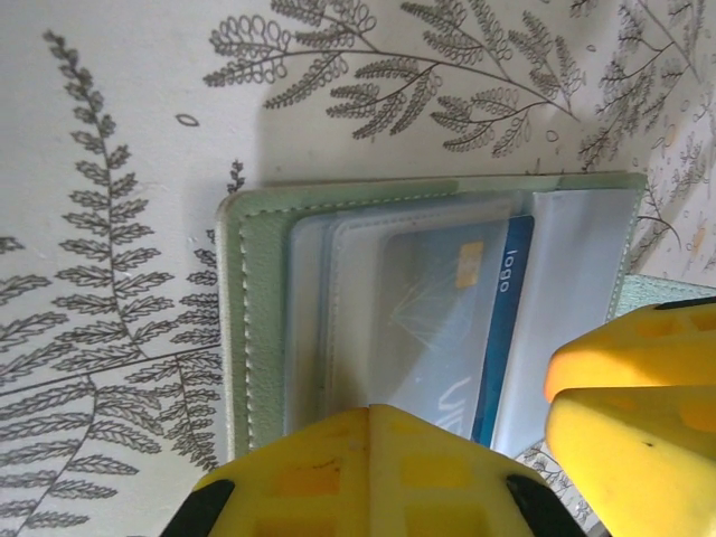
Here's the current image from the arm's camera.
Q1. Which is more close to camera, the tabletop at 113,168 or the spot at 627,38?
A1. tabletop at 113,168

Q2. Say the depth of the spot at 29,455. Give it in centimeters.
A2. 6.7

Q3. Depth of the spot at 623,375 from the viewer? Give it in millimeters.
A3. 110

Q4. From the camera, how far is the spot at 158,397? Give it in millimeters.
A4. 76

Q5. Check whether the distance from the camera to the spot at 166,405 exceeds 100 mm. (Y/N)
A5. N.

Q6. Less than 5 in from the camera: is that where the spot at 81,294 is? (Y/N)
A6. Y.

